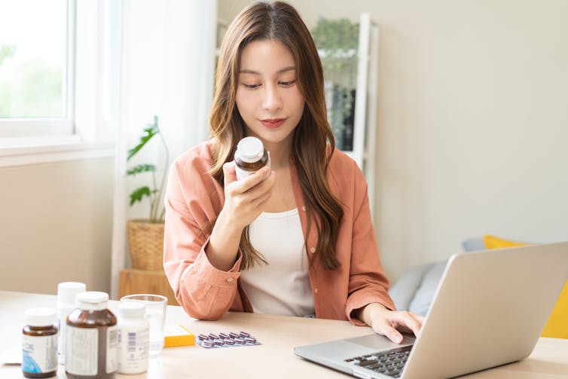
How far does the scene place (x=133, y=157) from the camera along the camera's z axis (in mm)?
2758

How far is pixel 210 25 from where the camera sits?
293cm

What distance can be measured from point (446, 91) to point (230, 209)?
221 cm

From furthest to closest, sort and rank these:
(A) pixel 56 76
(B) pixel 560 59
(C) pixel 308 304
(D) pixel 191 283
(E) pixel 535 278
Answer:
(B) pixel 560 59
(A) pixel 56 76
(C) pixel 308 304
(D) pixel 191 283
(E) pixel 535 278

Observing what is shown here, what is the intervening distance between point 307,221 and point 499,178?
1862 mm

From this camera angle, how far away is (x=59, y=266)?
2256 millimetres

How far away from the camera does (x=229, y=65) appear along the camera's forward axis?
5.01 ft

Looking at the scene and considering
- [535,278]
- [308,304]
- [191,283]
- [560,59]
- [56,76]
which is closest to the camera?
[535,278]

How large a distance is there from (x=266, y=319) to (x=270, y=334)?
12cm

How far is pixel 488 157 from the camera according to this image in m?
3.26

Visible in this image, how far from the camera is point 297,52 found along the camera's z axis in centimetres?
153

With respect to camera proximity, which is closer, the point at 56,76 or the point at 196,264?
the point at 196,264

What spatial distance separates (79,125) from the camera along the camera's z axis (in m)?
2.57

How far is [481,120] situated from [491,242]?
2.18 feet

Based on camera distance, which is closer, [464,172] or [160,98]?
[160,98]

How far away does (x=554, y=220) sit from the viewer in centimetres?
320

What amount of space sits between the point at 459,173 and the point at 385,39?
0.70m

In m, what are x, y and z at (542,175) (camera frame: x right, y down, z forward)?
(1.15, -0.06, 3.21)

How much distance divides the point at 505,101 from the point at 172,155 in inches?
59.7

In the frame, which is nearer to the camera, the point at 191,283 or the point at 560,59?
the point at 191,283

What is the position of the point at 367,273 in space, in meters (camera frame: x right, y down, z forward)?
(0.19, 0.19, 1.66)

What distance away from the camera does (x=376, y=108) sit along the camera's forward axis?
3338mm

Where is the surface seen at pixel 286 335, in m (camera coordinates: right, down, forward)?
(0.00, 0.26, 1.29)
